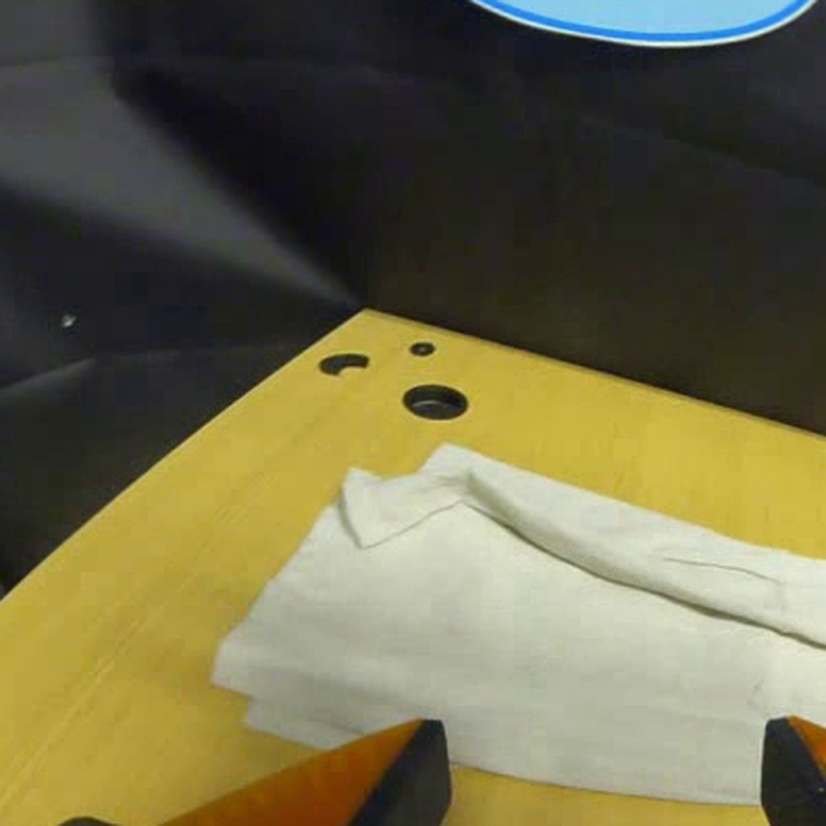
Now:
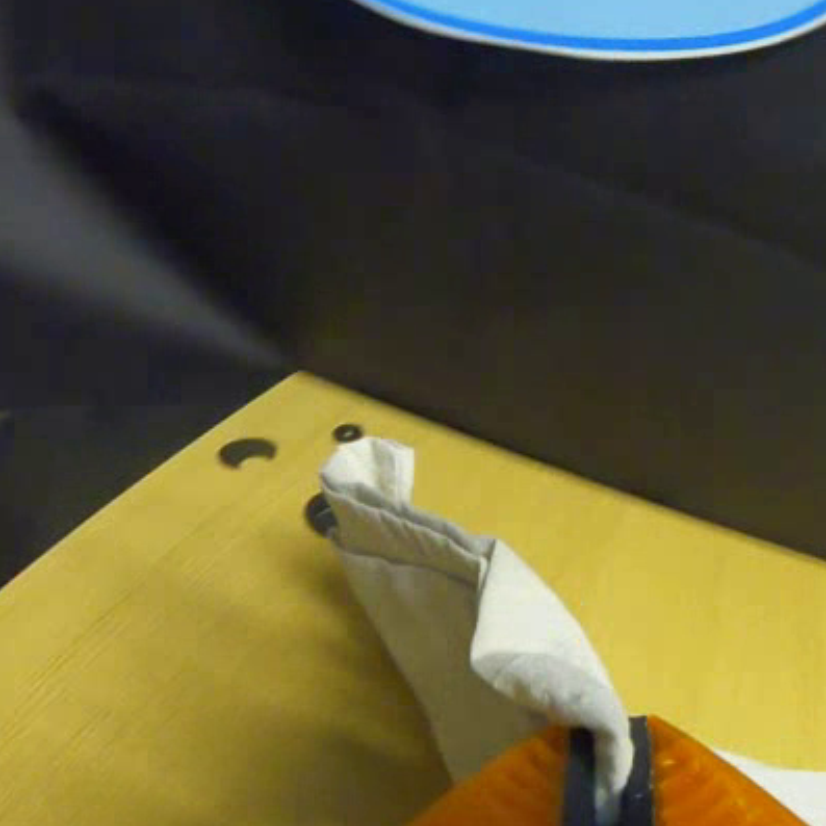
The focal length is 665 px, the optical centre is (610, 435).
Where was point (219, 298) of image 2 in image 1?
[299, 245]
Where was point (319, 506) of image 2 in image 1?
[414, 398]
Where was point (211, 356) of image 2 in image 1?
[289, 297]
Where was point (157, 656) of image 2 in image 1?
[305, 504]
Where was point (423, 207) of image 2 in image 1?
[504, 153]
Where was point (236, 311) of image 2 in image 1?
[313, 256]
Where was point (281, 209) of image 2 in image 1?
[379, 160]
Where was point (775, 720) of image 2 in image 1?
[804, 530]
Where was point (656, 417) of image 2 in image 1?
[681, 309]
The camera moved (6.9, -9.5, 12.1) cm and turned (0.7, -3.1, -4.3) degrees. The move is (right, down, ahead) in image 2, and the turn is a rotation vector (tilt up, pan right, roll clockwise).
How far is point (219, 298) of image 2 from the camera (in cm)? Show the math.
Same point in image 1: (299, 245)
Lens distortion: too large to triangulate
Depth by eye ≈ 45.6 cm
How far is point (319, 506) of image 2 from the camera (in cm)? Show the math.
Same point in image 1: (414, 398)
Lens distortion: too large to triangulate
Depth by eye ≈ 42.4 cm
